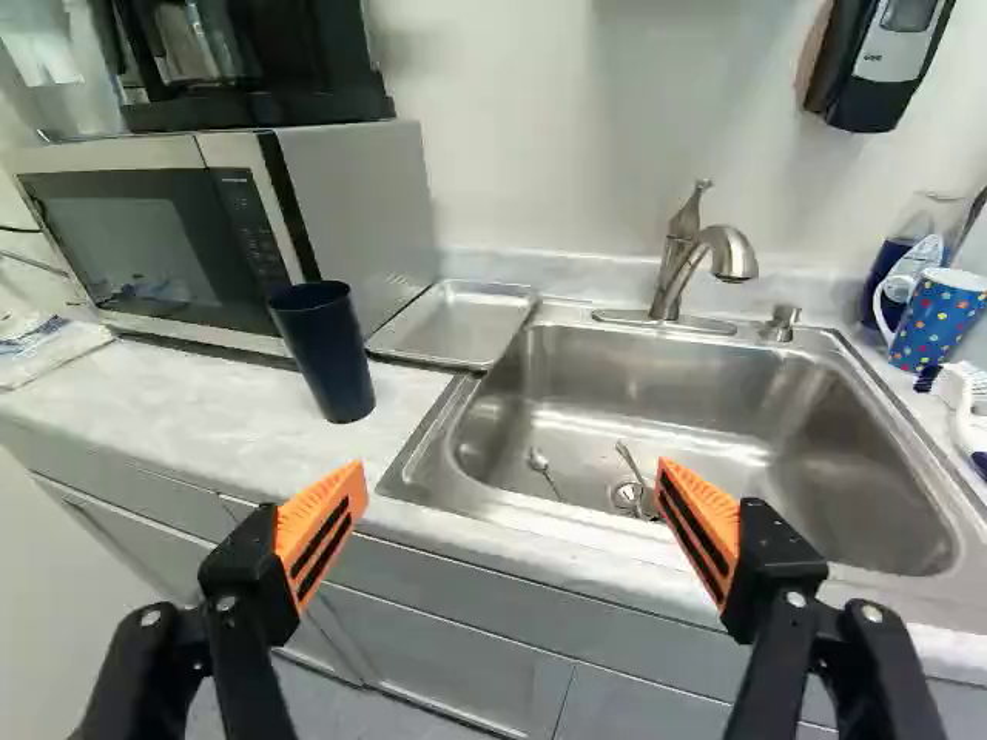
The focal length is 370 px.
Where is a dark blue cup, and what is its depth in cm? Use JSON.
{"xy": [313, 315], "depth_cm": 39.1}
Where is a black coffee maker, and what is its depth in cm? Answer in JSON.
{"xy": [193, 65], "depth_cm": 48.6}
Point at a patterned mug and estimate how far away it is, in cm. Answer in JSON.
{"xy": [922, 330], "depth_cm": 52.3}
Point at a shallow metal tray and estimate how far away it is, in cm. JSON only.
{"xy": [460, 324], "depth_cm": 70.9}
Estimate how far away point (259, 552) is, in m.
0.112
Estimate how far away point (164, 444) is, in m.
0.464
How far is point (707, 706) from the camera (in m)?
0.427
